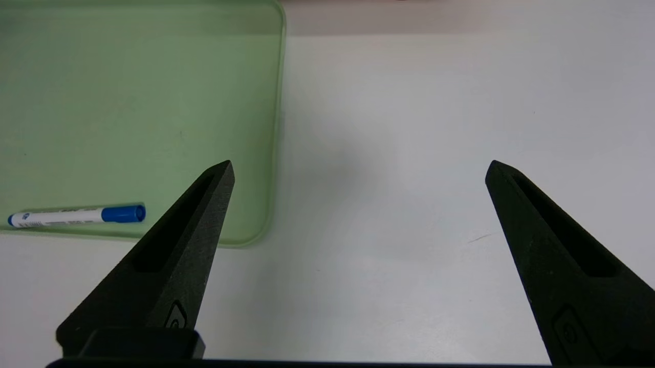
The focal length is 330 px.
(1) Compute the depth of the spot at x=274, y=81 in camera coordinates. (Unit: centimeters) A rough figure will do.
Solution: 35 centimeters.
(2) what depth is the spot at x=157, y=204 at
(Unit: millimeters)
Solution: 345 millimeters.
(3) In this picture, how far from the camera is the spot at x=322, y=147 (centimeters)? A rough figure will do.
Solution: 34 centimeters.
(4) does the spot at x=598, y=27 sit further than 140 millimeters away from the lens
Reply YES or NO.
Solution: YES.
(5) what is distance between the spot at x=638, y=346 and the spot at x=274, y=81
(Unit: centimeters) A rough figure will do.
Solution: 34 centimeters.
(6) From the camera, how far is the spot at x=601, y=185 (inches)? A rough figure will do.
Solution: 12 inches.
